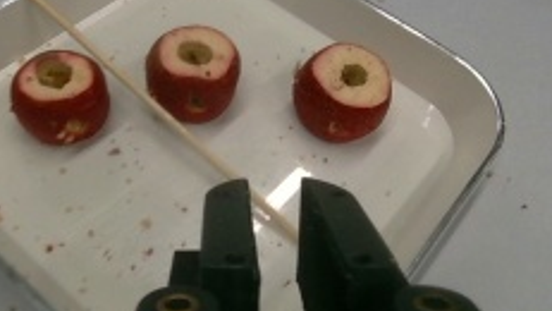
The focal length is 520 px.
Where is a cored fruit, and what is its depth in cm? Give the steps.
Position in the image: (60, 84)
Edges: (13, 98), (108, 98)
Size in the image = 108 - 13 = 95 px
Physical size ≈ 2.7 cm
Depth = focal length × physical size / size in the image = 520 × 2.7 / 95 = 14.8 cm
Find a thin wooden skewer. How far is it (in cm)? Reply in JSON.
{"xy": [225, 168], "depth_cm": 16.2}
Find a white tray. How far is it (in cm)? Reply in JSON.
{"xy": [84, 211], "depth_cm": 15.0}
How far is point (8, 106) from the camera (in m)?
0.17
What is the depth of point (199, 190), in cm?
15.8
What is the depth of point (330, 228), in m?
0.08
